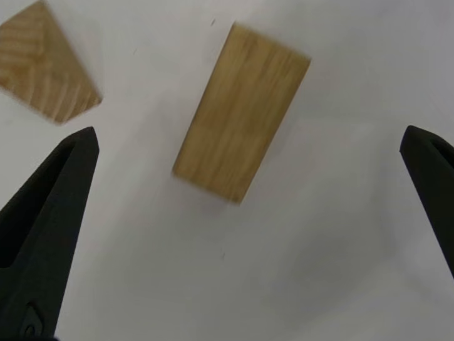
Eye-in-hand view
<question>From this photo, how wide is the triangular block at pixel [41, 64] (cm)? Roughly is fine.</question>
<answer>Approximately 3 cm</answer>
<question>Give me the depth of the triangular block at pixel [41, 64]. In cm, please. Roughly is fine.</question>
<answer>Approximately 15 cm</answer>
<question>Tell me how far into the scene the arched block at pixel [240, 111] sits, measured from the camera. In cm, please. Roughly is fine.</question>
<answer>Approximately 14 cm</answer>
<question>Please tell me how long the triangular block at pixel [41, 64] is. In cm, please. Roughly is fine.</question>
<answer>Approximately 5 cm</answer>
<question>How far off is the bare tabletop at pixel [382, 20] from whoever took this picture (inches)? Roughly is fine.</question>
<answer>Approximately 6 in</answer>
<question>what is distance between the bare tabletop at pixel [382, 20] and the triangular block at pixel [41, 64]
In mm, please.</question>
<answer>Approximately 131 mm</answer>
